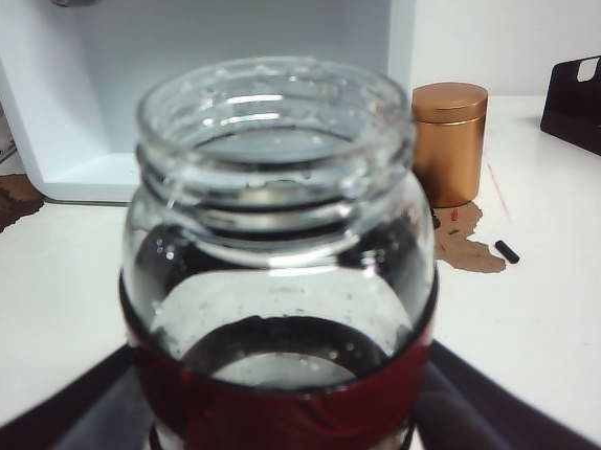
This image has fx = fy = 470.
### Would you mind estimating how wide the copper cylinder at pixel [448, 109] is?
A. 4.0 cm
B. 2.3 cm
A

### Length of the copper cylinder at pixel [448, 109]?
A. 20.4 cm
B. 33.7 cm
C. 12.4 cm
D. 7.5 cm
D

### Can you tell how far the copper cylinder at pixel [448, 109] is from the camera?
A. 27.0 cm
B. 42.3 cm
A

